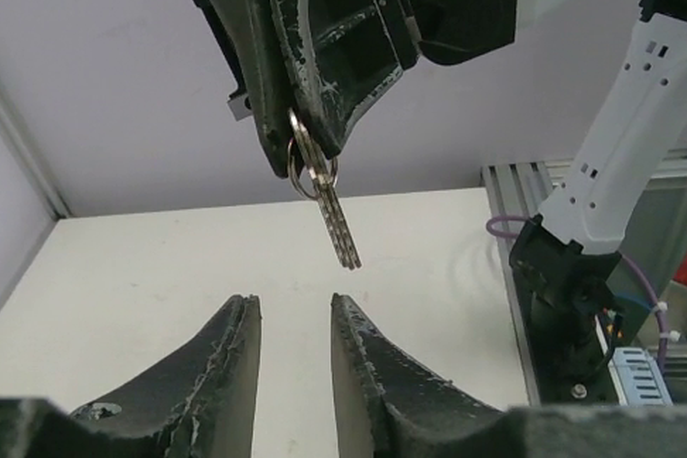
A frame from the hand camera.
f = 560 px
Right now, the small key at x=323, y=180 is 1.4 inches from the gripper tips.
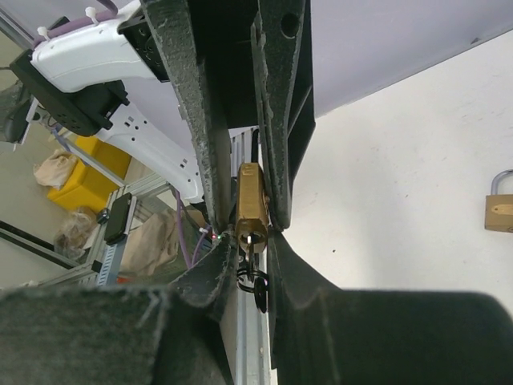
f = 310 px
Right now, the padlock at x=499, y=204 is 16.8 inches from the gripper tips.
